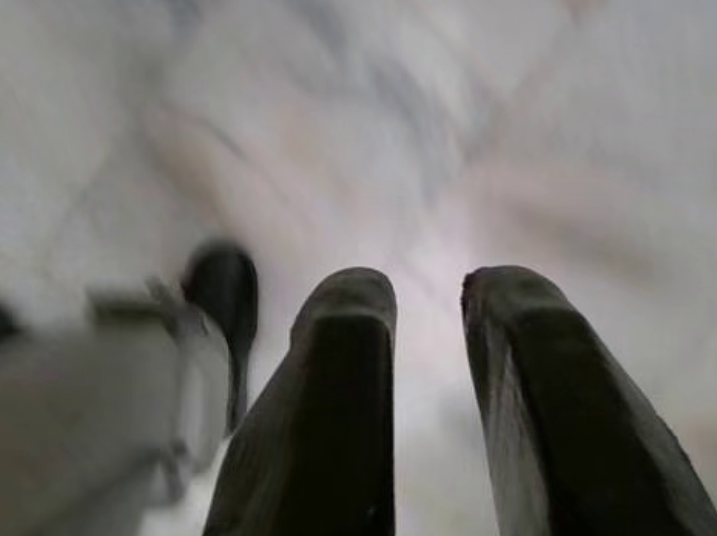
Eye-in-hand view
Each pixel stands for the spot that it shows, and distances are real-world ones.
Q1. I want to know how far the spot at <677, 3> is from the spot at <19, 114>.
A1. I'd say 64.3 centimetres.

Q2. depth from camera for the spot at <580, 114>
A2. 60.6 centimetres.

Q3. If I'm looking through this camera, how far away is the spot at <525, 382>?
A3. It's 6.5 centimetres away.

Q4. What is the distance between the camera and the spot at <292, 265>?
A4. Somewhere near 62.1 centimetres.

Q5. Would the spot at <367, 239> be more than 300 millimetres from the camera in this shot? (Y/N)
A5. Y

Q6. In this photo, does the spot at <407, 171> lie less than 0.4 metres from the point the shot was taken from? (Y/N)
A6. N

